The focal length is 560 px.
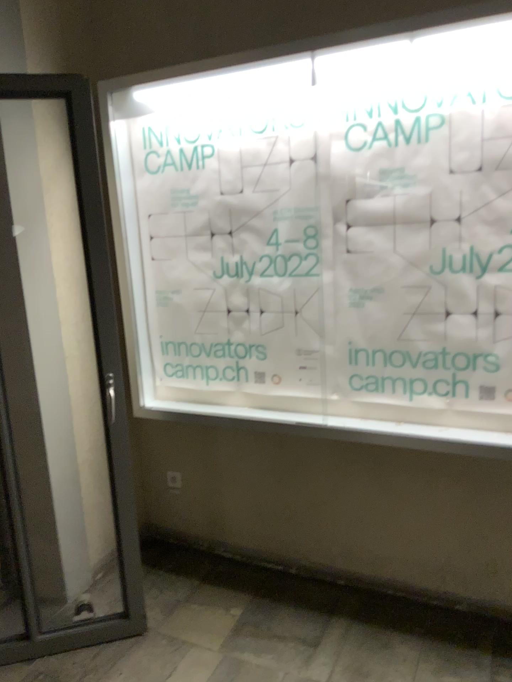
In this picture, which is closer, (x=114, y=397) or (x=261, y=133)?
(x=114, y=397)

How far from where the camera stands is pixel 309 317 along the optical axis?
7.58 ft

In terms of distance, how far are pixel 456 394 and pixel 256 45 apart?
1.58 m

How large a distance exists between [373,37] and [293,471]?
1768 mm

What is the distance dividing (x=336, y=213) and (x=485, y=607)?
168 centimetres

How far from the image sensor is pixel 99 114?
8.11 feet

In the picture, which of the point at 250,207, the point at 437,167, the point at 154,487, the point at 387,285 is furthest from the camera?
the point at 154,487

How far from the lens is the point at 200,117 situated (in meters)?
2.30

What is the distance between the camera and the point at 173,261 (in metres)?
2.54

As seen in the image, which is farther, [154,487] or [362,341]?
[154,487]

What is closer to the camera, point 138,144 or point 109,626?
point 109,626

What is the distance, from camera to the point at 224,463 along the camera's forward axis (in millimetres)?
2670

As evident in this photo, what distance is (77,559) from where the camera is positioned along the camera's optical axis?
252cm

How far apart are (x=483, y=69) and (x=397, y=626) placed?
2068 mm

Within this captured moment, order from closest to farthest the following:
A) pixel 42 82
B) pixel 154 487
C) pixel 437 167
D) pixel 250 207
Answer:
1. pixel 42 82
2. pixel 437 167
3. pixel 250 207
4. pixel 154 487

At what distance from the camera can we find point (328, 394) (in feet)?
7.70

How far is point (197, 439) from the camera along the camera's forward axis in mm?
2715

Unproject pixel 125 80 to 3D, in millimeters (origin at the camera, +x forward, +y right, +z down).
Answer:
(2354, -546, -1069)

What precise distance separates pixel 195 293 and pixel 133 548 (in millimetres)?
1095

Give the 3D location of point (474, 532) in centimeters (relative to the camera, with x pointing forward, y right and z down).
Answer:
(221, 87, 79)

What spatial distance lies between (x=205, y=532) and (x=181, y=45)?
2.27 meters

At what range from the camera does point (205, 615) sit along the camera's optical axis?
2.34 metres

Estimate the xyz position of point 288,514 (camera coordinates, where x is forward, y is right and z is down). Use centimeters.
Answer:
(257, 15, 83)
